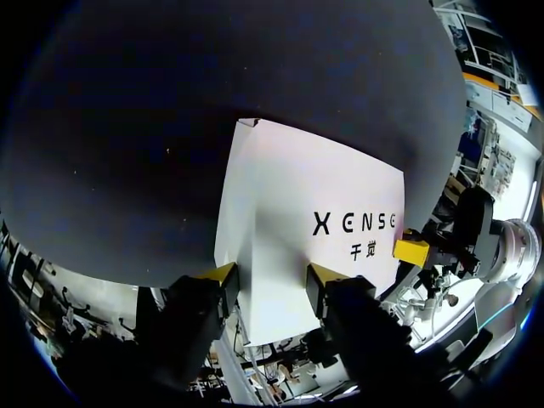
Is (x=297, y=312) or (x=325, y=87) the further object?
(x=325, y=87)

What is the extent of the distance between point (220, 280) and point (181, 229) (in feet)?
0.310

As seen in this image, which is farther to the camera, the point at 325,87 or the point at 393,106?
the point at 393,106

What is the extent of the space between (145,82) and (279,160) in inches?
4.58

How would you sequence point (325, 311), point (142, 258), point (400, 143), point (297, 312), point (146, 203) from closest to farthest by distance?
point (325, 311), point (297, 312), point (146, 203), point (142, 258), point (400, 143)

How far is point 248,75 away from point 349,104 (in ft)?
0.342

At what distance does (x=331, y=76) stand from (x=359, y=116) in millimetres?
55

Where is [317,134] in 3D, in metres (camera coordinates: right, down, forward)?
(0.041, -0.061, 0.158)

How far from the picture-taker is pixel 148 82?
0.281 ft

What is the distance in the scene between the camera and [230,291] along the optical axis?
8.8 centimetres

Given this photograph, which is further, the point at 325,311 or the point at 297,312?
the point at 297,312

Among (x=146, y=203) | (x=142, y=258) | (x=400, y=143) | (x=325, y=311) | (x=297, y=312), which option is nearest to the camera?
(x=325, y=311)

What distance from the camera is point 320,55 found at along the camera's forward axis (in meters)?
0.117

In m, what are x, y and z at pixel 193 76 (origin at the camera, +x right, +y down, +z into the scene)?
(-0.058, -0.089, 0.098)

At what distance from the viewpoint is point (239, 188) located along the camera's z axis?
0.112 meters

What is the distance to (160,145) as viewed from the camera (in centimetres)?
11.4

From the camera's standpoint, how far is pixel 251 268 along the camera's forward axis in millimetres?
95

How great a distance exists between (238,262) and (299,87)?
0.472 feet

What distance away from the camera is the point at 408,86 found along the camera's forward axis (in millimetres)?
163

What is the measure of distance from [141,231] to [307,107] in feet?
0.638

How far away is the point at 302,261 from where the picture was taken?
0.354 feet

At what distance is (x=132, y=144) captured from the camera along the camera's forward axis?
103mm

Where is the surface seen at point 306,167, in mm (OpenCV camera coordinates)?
(20, -20, 106)
